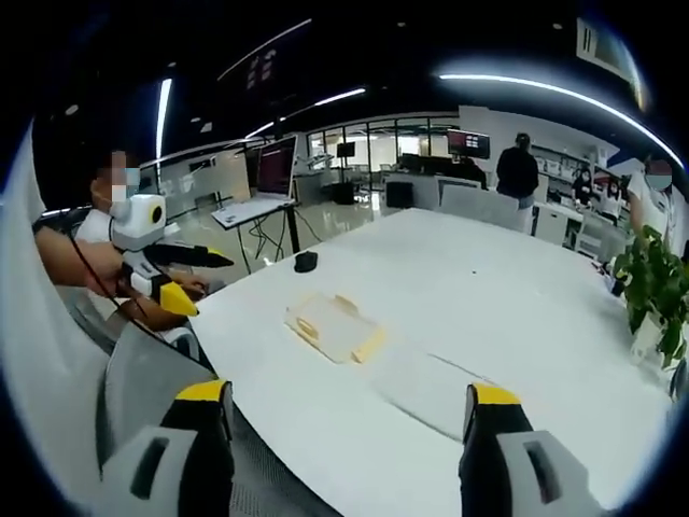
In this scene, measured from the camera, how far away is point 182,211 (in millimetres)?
4528

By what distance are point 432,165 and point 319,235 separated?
10.450ft

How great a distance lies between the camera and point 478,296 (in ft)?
1.468

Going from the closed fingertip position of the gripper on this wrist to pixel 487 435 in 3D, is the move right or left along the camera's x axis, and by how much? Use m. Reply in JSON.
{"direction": "right", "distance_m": 0.037}

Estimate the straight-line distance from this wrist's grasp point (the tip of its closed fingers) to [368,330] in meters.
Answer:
0.269

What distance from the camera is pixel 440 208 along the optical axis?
115.8 centimetres

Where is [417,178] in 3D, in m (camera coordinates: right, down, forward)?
(1.392, -1.869, 3.969)

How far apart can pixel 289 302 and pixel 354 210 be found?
13.840 feet

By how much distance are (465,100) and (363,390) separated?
5.571 metres

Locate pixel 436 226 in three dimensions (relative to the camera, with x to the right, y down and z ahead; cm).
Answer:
(38.8, -20.4, 89.7)

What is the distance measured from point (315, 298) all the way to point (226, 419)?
1.359 ft

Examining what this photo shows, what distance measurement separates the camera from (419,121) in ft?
14.680

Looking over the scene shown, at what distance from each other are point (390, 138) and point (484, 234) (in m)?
5.276

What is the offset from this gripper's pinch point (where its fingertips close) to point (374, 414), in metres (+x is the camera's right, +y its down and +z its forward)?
(0.025, 0.123, 0.122)

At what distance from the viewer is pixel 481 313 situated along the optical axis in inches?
15.62

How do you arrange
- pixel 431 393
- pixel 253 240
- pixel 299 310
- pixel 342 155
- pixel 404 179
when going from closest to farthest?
1. pixel 431 393
2. pixel 299 310
3. pixel 253 240
4. pixel 404 179
5. pixel 342 155

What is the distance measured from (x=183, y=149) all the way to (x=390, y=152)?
5229 mm

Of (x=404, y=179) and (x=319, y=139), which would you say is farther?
(x=319, y=139)

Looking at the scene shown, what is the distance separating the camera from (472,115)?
136.02 inches

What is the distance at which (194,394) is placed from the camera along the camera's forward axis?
76 millimetres

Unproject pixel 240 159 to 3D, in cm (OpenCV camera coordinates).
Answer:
(-281.4, -308.1, 506.8)

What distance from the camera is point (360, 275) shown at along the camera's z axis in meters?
0.569

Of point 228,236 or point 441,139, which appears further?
point 441,139

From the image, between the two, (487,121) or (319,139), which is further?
(319,139)

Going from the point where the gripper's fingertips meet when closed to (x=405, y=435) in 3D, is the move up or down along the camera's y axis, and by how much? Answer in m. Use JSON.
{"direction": "down", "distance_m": 0.139}

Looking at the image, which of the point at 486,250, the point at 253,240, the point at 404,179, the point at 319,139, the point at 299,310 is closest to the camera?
the point at 299,310

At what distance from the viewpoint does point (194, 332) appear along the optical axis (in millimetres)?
400
